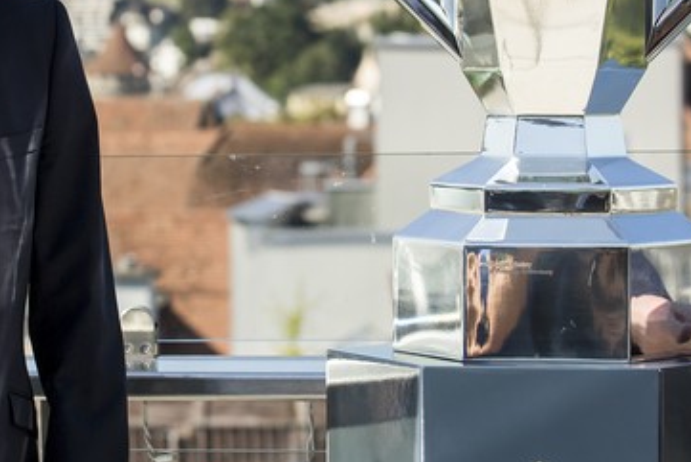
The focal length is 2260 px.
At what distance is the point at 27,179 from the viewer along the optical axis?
9.02 feet

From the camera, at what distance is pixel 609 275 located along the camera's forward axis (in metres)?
2.54

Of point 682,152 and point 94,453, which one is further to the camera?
point 682,152

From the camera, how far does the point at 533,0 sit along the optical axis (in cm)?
257

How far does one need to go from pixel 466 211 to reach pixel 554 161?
12 centimetres

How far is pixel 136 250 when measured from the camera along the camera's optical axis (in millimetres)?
39817

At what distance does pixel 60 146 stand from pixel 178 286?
3011cm

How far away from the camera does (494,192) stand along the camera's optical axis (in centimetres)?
260

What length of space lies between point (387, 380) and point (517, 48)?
0.41 metres

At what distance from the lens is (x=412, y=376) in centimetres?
257

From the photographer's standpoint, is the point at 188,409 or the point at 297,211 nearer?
the point at 188,409

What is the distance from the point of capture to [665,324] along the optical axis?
257 centimetres

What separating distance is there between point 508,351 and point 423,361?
0.10 metres

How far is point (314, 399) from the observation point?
125 inches

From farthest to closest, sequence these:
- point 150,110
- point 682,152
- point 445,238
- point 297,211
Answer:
1. point 150,110
2. point 297,211
3. point 682,152
4. point 445,238

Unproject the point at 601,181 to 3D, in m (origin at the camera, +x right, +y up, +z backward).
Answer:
(0.29, 0.06, -2.59)

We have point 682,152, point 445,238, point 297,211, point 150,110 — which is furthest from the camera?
point 150,110

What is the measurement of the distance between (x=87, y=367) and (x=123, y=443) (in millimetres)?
112

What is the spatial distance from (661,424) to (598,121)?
0.36 meters

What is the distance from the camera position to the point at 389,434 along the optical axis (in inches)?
104

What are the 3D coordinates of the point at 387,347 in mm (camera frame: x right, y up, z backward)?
(50, -140, -2721)

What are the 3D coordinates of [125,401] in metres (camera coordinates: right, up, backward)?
(-0.28, -0.21, -2.85)

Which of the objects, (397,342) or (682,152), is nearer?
(397,342)
